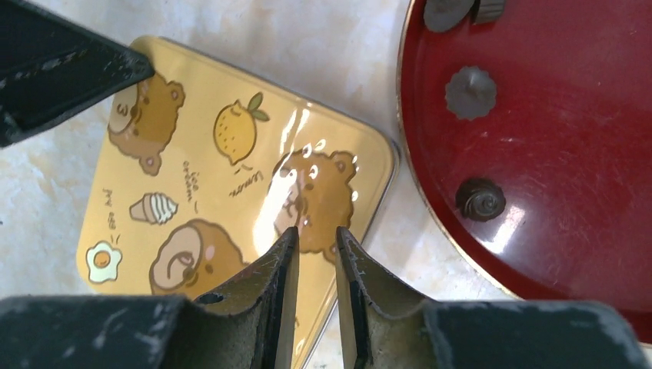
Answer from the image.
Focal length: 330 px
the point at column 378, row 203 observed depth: 178 mm
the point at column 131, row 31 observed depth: 268 mm
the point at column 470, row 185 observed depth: 211 mm
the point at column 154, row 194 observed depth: 211 mm
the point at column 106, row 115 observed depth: 285 mm
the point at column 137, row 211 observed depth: 216 mm
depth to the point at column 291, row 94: 178 mm
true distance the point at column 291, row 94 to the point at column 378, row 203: 75 mm
